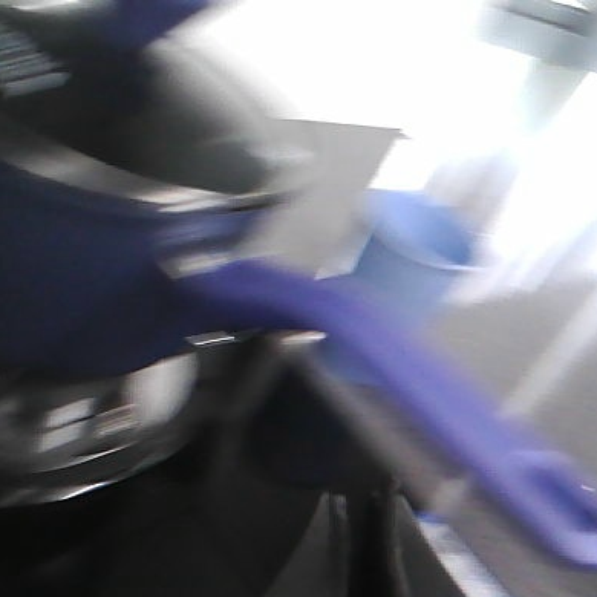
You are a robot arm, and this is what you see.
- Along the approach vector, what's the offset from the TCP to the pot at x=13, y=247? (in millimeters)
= 149
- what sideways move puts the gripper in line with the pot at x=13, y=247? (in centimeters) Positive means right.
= -11.3
